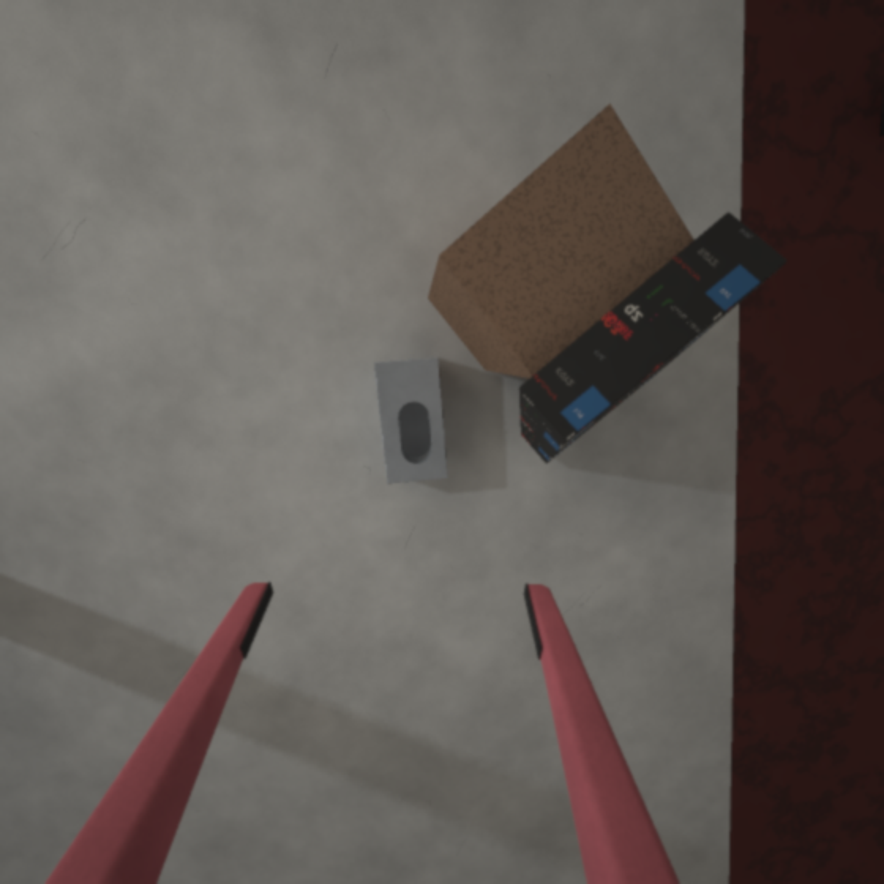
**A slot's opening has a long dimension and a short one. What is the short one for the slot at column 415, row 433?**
1.9 cm

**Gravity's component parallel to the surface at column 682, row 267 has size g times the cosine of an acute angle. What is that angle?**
66 deg

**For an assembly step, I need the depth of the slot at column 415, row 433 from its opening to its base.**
1.9 cm

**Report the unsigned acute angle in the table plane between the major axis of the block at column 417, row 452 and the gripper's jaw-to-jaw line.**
85 deg

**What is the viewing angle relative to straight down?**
12 deg

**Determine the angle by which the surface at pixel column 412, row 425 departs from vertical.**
90 deg

